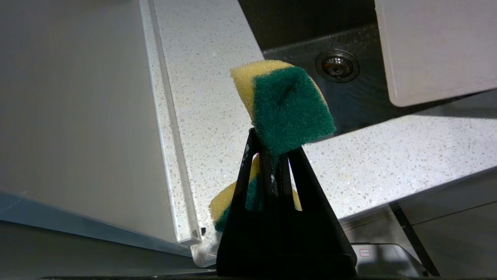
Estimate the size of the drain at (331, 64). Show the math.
True span ≈ 11.8 cm
Opposite edges: (316, 63), (359, 68)
Span in pixels = √((359 − 316)² + (68 − 63)²) = 43 px
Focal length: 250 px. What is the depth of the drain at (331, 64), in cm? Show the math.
Depth = focal length × true span ÷ span in pixels = 250 × 11.8 ÷ 43 = 68.6 cm
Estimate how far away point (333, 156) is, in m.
0.32
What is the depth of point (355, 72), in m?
0.68
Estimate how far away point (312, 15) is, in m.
0.66
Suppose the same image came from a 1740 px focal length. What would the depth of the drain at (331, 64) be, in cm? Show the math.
Depth = focal length × true span ÷ span in pixels = 1740 × 11.8 ÷ 43 = 477.5 cm
